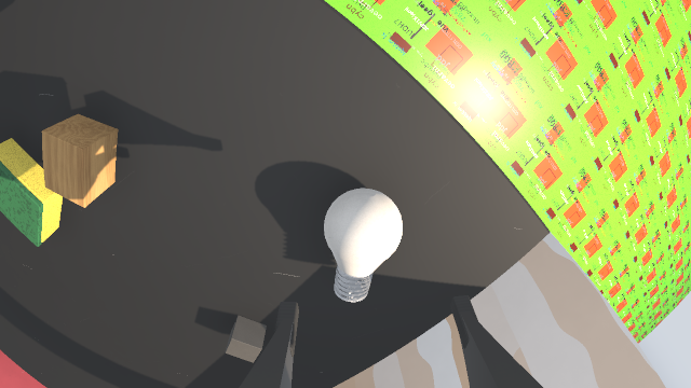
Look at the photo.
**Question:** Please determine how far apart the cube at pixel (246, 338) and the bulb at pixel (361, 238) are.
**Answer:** about 16.5 cm

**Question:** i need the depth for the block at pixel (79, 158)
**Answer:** about 15.2 cm

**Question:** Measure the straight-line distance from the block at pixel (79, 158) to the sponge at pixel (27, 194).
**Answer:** about 9.8 cm

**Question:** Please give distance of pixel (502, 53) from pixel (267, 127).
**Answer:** about 115.7 cm

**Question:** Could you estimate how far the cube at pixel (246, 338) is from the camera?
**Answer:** about 25.5 cm

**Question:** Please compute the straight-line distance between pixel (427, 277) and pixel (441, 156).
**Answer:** about 10.8 cm

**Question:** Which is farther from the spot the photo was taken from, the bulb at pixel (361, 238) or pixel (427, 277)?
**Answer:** pixel (427, 277)

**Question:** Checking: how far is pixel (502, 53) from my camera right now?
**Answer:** about 101.7 cm

